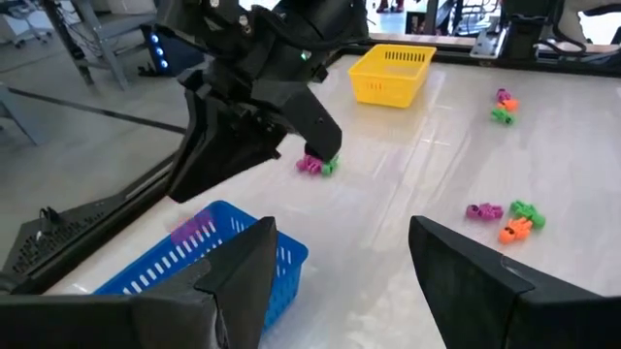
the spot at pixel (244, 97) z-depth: 8.3 inches
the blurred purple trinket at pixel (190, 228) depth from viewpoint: 11.3 inches
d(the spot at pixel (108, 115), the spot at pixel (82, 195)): 39.4 inches
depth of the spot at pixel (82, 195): 64.7 inches
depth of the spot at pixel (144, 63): 125.0 inches
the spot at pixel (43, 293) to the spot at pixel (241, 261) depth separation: 9.4 inches
